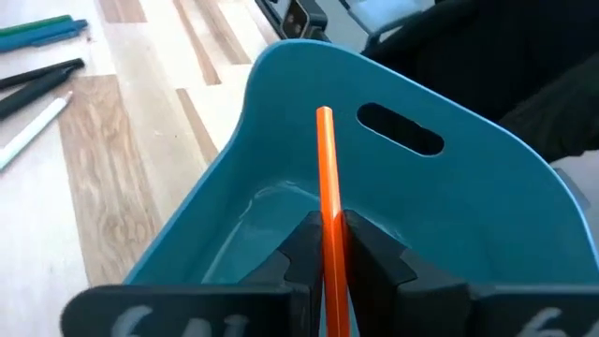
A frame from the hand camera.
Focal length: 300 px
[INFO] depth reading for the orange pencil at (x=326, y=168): 108 millimeters
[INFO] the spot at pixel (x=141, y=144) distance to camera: 240 millimeters
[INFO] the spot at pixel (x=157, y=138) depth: 248 millimeters
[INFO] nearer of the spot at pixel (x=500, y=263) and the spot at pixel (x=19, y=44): the spot at pixel (x=500, y=263)
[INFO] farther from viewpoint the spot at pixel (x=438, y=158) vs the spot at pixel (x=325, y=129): the spot at pixel (x=438, y=158)
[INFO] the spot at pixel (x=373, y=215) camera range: 253 millimeters
